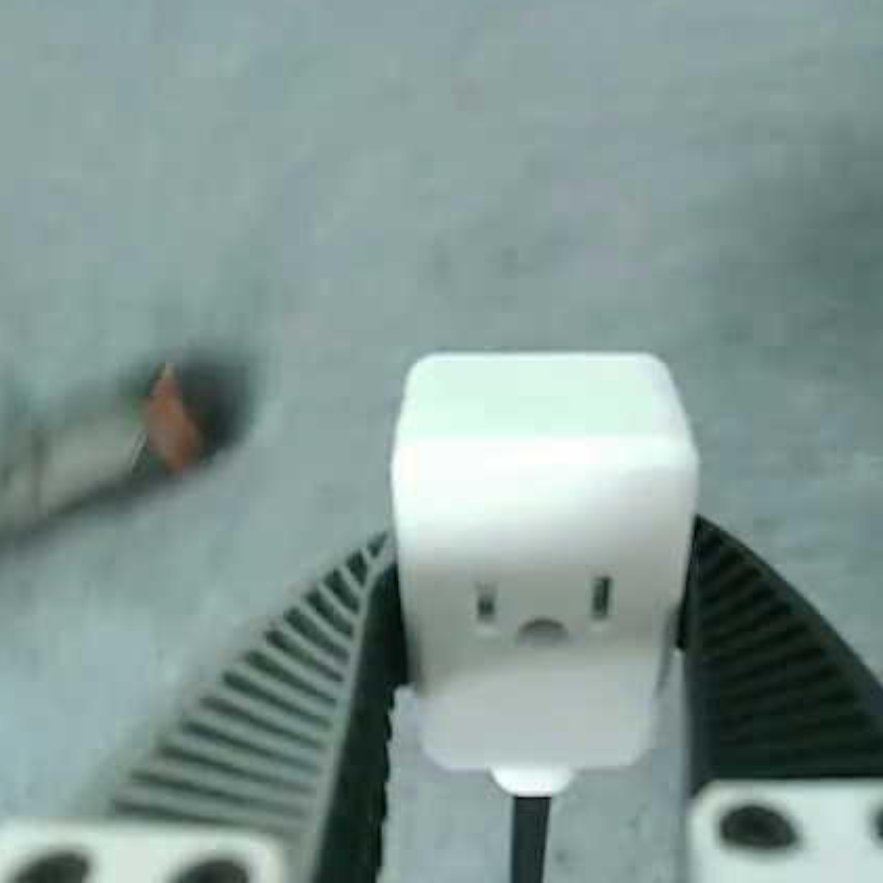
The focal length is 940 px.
Would a ruler show the white plug @ column 544, row 468 as wider than 20 mm? Yes or no?
Yes.
